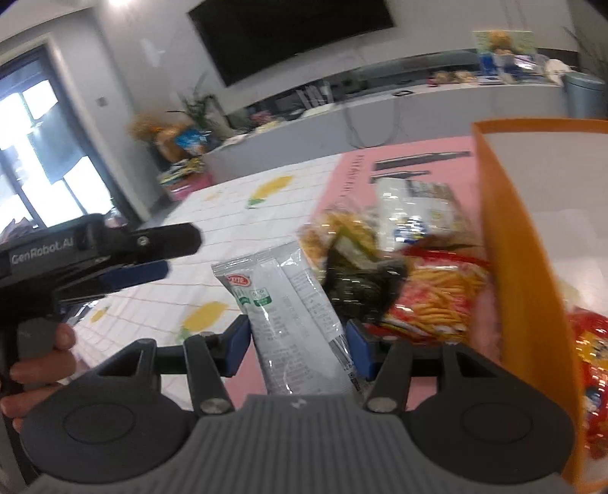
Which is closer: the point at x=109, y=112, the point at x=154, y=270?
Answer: point at x=154, y=270
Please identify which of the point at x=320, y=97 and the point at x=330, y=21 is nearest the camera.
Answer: point at x=330, y=21
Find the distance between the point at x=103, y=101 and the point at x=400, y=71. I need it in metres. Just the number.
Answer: 2.67
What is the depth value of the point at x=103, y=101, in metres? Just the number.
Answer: 2.01
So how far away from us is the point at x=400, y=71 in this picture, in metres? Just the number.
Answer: 1.36
